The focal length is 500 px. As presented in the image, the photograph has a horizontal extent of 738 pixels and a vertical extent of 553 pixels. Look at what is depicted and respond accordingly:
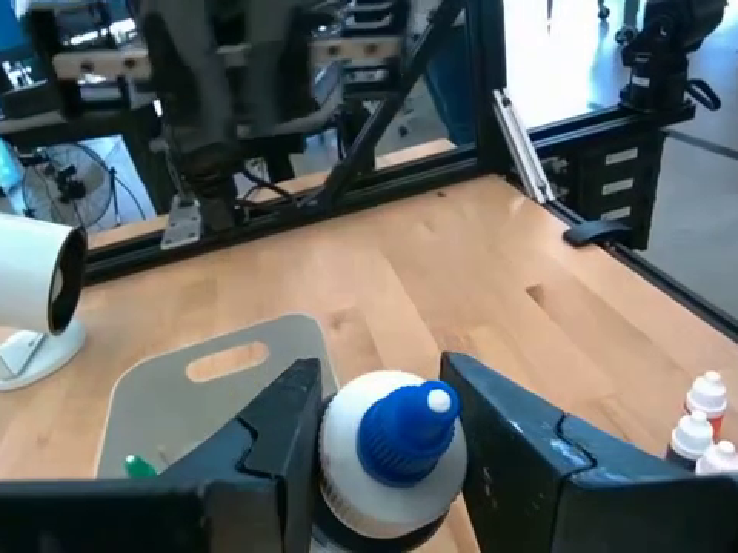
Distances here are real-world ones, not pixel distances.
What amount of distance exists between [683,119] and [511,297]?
0.469 meters

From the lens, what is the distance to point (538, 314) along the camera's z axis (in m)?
0.423

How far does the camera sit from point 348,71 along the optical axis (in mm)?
273

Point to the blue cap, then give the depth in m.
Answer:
[385, 460], 0.077 m

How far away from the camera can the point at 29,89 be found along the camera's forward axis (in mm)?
1005

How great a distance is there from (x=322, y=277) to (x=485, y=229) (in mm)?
186

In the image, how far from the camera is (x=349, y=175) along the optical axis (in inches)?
25.67

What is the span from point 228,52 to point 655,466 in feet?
0.690

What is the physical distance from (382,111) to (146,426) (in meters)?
0.445

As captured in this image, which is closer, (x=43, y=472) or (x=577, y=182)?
(x=43, y=472)

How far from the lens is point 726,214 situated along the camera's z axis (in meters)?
2.142

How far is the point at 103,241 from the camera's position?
711 mm

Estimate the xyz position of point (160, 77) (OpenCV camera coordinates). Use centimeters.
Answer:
(-9.2, -8.8, 21.4)

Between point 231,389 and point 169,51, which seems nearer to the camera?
point 169,51

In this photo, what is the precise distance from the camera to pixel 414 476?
0.080 m

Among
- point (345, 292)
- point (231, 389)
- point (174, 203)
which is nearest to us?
point (231, 389)

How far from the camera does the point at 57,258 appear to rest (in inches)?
16.83

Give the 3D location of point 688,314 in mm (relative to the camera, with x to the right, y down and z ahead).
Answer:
(241, 29, 394)
